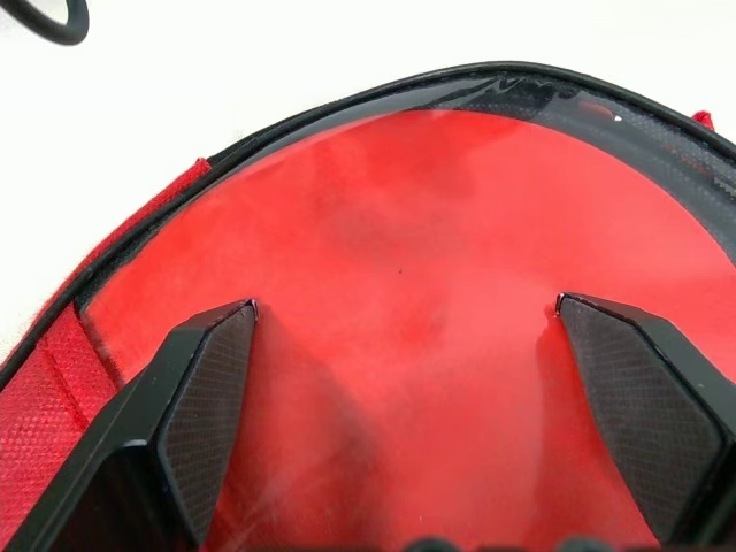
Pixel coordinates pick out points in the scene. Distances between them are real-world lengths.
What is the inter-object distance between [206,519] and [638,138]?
0.142 metres

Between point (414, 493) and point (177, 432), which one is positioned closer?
point (177, 432)

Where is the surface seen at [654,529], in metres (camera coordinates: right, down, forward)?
(0.045, 0.039, 0.070)

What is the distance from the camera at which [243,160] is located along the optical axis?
14.2cm

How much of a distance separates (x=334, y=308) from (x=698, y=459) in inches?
2.83

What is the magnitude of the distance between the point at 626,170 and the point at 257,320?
0.105 m

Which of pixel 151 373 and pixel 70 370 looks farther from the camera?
pixel 70 370

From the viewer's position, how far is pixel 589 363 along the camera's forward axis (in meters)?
0.088

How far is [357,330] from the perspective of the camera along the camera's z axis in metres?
0.104

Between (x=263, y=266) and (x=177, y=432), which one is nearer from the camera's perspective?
(x=177, y=432)

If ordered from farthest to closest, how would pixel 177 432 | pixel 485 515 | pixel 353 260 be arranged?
pixel 353 260 → pixel 485 515 → pixel 177 432

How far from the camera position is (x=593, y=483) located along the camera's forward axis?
86 millimetres

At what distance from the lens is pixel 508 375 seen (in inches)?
3.84

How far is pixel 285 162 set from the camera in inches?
5.01

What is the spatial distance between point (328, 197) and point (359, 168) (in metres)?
0.013

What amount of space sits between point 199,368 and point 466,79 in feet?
0.400

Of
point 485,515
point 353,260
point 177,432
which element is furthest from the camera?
point 353,260

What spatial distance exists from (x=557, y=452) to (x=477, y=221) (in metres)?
0.057

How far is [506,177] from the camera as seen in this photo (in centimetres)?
12.2

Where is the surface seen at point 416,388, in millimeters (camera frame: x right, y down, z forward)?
(11, 24, 97)

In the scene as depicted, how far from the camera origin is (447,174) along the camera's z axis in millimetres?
123

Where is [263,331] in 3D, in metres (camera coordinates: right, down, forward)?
(-0.023, 0.013, 0.105)

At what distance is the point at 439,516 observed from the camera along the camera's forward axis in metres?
0.086
